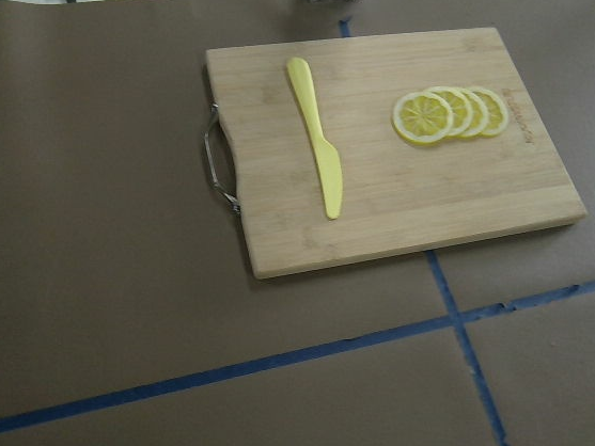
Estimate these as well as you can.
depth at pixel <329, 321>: 0.421 metres
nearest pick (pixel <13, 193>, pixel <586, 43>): pixel <13, 193>
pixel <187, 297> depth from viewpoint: 0.413 metres
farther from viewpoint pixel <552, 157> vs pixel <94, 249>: pixel <552, 157>
